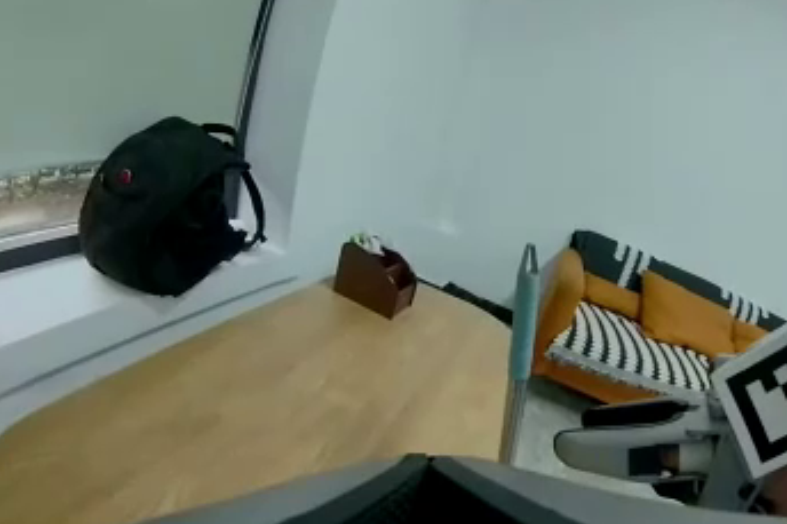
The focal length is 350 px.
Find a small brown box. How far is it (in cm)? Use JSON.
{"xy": [378, 282], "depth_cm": 70.2}
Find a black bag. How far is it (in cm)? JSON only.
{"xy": [154, 209], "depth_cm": 54.3}
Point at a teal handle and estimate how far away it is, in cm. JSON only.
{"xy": [525, 303], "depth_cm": 29.5}
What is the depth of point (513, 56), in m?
1.504
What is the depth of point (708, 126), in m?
1.263
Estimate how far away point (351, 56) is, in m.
0.885
